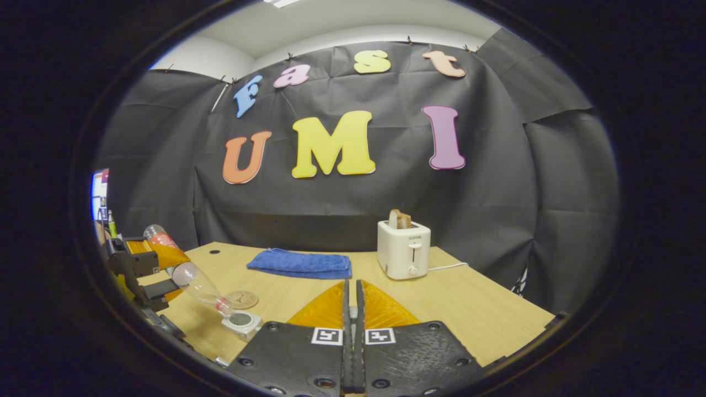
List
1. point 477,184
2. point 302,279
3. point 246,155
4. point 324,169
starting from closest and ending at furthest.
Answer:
1. point 302,279
2. point 477,184
3. point 324,169
4. point 246,155

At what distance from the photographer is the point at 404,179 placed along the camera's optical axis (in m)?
0.611

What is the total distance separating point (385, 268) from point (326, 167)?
0.465 metres

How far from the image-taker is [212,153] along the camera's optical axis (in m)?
0.770

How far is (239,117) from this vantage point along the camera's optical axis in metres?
0.784

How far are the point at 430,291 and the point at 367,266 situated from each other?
9.70 inches

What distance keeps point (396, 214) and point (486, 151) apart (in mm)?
446

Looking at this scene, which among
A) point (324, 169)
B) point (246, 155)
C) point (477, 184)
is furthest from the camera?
point (246, 155)

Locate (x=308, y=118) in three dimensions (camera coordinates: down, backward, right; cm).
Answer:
(-42.8, -69.3, -20.8)

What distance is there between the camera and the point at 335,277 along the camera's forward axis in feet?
1.536

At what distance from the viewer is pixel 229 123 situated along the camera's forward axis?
31.11 inches

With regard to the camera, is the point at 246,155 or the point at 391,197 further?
the point at 246,155

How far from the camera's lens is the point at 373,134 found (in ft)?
2.088

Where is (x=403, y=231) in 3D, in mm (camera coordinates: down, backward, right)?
(85, -436, 124)

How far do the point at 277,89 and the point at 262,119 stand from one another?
9.34 inches

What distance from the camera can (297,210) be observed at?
2.249ft

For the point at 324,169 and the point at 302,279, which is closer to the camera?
the point at 302,279

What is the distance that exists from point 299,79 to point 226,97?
647mm

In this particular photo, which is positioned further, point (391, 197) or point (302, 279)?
point (391, 197)

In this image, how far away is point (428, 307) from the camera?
0.284m

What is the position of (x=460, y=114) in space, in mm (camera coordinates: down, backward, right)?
(-385, -516, 411)

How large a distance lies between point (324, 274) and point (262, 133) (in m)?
0.787

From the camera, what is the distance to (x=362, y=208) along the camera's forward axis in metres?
0.648
